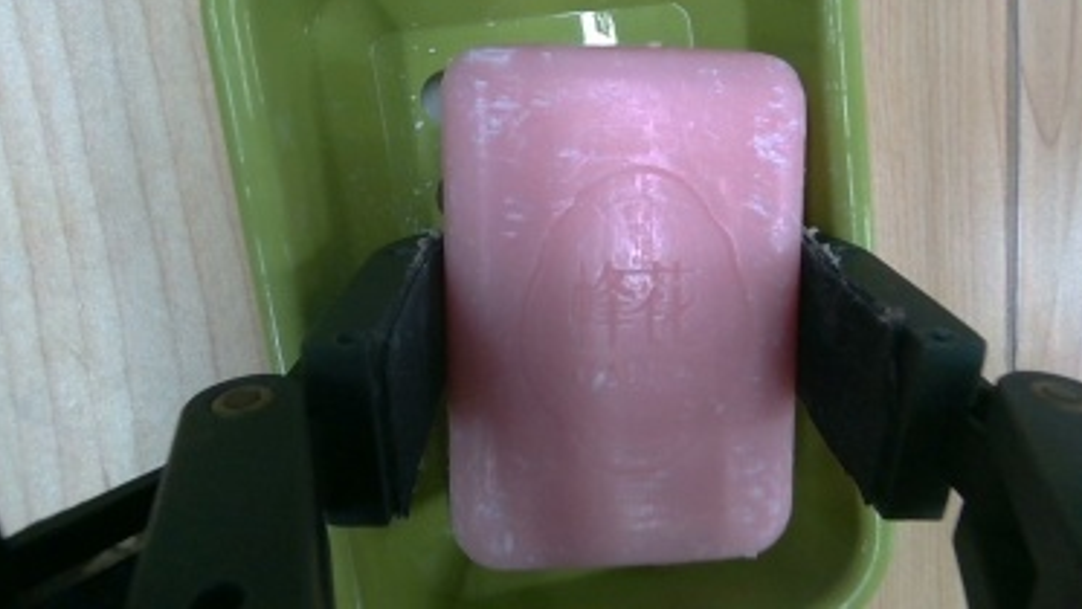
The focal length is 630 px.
Query: How much does the pink soap bar at pixel (625,149) measure along its longest side? Roughly is fine. Tell me briefly.
Result: 0.06 metres.
Query: What width must the gripper clear to close on the pink soap bar at pixel (625,149)? Roughly is fine. Tell me briefly.
Result: 0.04 metres wide.
Query: Depth of the pink soap bar at pixel (625,149) from the viewer? Roughly is fine. Tell me briefly.
Result: Somewhere near 0.07 metres.
